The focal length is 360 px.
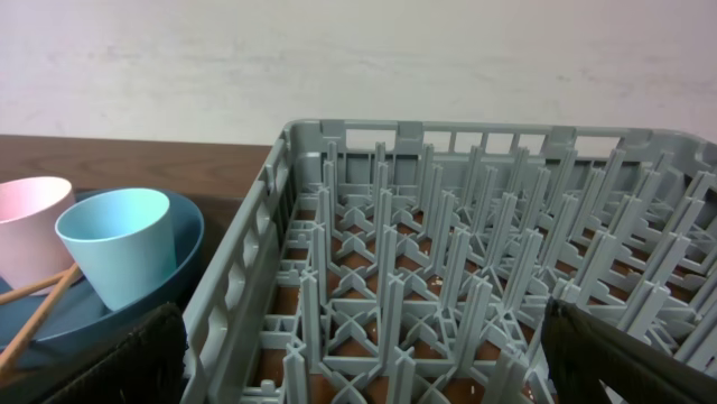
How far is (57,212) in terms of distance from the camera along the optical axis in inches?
11.02

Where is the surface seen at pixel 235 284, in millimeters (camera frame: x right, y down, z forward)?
(-79, 56, 241)

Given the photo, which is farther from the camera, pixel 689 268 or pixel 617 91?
pixel 617 91

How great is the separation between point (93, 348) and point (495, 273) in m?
0.327

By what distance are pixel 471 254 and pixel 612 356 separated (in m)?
0.304

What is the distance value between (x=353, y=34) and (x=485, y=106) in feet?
0.734

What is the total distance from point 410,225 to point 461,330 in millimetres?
168

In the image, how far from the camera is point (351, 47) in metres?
0.525

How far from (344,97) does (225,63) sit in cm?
18.7

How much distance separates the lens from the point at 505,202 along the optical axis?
0.313m

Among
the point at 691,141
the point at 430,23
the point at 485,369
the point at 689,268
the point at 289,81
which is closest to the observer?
the point at 485,369

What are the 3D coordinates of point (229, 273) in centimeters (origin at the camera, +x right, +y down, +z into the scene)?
(-7.6, 4.4, 22.0)

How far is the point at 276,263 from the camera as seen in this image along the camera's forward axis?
32.7cm

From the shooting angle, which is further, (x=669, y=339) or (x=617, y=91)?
(x=617, y=91)

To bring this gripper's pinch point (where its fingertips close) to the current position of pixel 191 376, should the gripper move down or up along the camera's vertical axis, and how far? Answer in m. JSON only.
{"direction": "down", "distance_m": 0.049}

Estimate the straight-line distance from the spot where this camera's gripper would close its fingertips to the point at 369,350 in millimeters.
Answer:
187

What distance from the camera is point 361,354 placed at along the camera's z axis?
10.44 inches

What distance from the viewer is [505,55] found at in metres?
0.514

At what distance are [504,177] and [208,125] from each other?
0.463m

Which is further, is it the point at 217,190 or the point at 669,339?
the point at 217,190

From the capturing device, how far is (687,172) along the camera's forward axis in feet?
1.337

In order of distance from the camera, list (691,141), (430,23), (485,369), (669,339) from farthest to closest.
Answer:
(430,23) → (691,141) → (669,339) → (485,369)

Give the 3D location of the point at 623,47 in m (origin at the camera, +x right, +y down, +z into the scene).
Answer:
(0.371, -0.211, 0.498)

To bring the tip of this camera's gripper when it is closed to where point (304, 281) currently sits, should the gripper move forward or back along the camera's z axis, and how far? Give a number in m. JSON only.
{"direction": "forward", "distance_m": 0.139}

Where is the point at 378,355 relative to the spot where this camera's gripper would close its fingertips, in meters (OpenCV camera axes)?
(0.017, 0.076, 0.165)

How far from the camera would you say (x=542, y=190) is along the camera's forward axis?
0.370 m

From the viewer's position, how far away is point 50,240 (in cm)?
28.3
